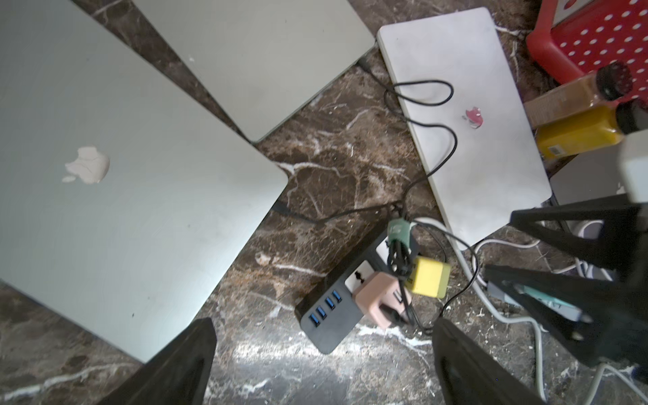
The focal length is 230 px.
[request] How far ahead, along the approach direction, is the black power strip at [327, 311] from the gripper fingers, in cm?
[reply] 9.9cm ahead.
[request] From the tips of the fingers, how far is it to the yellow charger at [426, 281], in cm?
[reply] Roughly 21.8cm.
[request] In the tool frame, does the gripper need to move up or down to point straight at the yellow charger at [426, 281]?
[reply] It's down.
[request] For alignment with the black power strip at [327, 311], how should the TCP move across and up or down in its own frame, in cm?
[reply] Move 0.7cm right and 11.2cm down.
